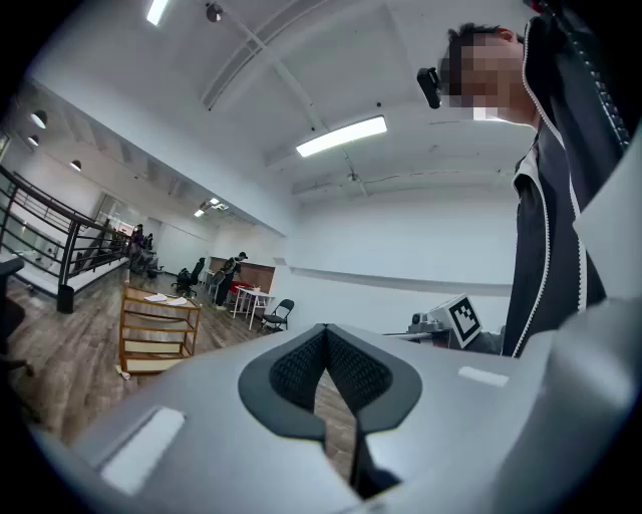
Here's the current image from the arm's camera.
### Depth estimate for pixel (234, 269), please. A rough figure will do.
Relative to the camera, pixel (234, 269) sits at a depth of 3.7 meters.

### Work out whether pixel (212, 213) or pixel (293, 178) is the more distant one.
Depth comparison of pixel (212, 213) and pixel (293, 178): the farther is pixel (212, 213).

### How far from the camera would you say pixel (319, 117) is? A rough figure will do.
Pixel (319, 117) is at a depth of 1.8 meters.

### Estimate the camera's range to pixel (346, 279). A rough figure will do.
The distance between the lens and pixel (346, 279) is 2.6 meters.

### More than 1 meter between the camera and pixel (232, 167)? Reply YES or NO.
YES

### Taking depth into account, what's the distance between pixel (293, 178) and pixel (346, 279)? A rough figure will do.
The actual distance between pixel (293, 178) and pixel (346, 279) is close to 2.5 meters.

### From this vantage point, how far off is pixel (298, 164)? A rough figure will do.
Pixel (298, 164) has a depth from the camera of 2.8 meters.

